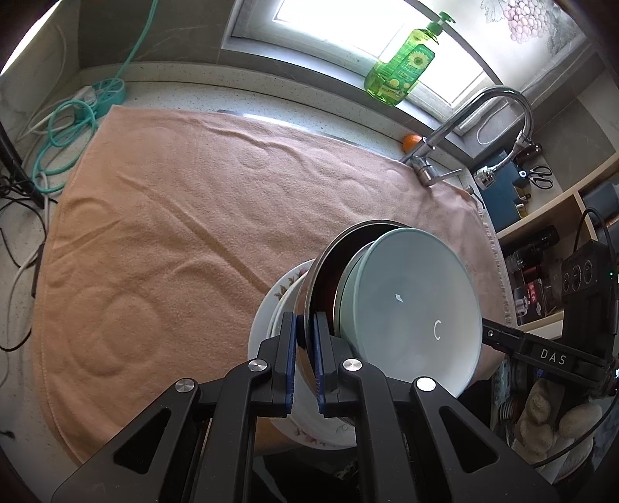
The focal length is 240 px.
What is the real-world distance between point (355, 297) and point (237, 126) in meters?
0.313

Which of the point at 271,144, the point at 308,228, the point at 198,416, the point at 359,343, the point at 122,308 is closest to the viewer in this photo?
the point at 198,416

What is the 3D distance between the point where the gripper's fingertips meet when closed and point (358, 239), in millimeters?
58

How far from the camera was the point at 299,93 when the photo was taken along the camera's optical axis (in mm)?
421

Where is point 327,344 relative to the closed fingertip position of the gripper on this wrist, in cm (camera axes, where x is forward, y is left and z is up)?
(-4.1, -0.9, 0.0)

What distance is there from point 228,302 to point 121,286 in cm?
10.9

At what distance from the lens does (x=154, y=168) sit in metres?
0.226

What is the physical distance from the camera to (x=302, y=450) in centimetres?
19.4

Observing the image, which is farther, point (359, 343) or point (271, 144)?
point (271, 144)

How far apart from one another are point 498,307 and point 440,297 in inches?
18.73

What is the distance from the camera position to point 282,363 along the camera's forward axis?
0.078m

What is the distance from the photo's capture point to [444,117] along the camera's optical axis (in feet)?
1.924

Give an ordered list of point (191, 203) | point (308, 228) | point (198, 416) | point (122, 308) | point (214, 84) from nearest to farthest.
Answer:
point (198, 416) < point (122, 308) < point (191, 203) < point (308, 228) < point (214, 84)

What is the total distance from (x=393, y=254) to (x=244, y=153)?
0.243 metres

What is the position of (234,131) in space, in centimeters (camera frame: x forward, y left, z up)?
(29.3, 10.0, 17.8)

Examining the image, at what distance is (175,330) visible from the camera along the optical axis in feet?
0.605

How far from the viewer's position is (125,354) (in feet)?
0.509

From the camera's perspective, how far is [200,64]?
1.055 ft

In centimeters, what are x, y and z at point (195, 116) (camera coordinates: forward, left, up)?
(28.0, 16.2, 20.8)

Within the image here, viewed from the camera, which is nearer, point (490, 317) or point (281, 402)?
point (281, 402)

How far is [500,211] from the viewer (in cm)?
54.0

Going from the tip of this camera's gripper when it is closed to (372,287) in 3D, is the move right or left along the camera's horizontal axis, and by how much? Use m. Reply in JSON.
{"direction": "right", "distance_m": 0.037}

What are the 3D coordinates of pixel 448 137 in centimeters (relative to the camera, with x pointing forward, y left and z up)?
(56.1, -43.4, 36.1)

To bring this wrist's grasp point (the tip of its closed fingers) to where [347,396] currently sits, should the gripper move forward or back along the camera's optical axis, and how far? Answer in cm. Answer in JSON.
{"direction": "back", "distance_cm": 6.5}

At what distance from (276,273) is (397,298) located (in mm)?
138

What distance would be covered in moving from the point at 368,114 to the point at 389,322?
523 millimetres

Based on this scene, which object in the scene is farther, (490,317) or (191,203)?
(490,317)
